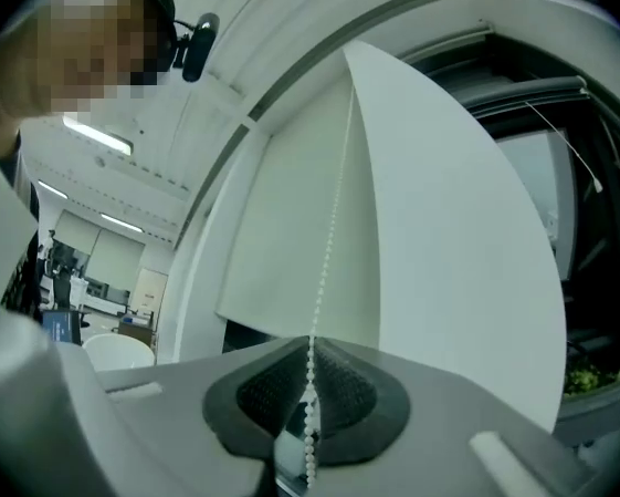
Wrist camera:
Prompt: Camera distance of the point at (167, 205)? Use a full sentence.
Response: In camera coordinates, the point at (167, 205) has a depth of 246.3 centimeters.

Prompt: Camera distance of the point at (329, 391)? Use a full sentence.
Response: In camera coordinates, the point at (329, 391) has a depth of 7.4 centimeters.

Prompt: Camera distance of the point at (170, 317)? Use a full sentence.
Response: In camera coordinates, the point at (170, 317) has a depth of 155.4 centimeters.

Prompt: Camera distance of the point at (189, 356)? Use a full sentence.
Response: In camera coordinates, the point at (189, 356) has a depth of 50.5 centimeters.

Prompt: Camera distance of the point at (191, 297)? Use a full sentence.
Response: In camera coordinates, the point at (191, 297) has a depth of 58.1 centimeters.

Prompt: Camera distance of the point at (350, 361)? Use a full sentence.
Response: In camera coordinates, the point at (350, 361) has a depth of 6.8 centimeters.

